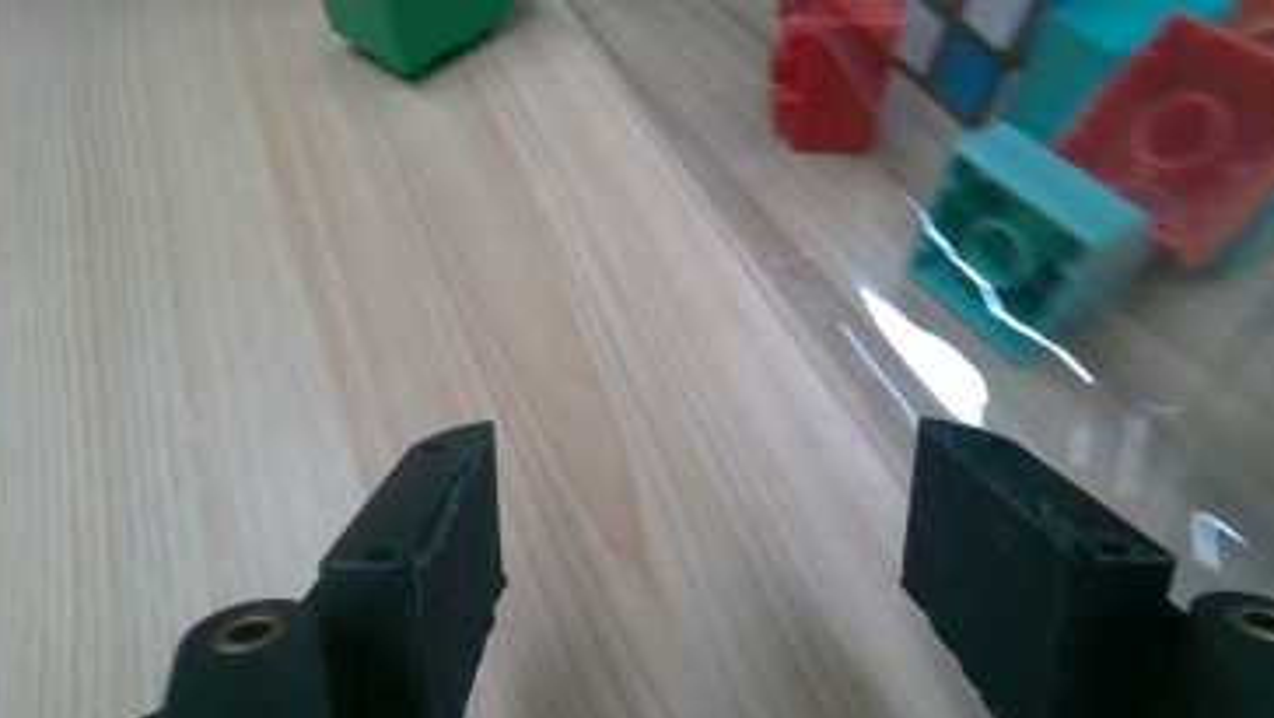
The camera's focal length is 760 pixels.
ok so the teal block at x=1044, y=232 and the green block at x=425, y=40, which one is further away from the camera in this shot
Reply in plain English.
The green block lies farther out.
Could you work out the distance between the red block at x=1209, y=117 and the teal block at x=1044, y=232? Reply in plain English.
I get 3.9 cm.
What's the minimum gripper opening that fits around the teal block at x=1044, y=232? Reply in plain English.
Close to 4.0 cm.
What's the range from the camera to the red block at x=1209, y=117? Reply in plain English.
Depth: 13.7 cm.
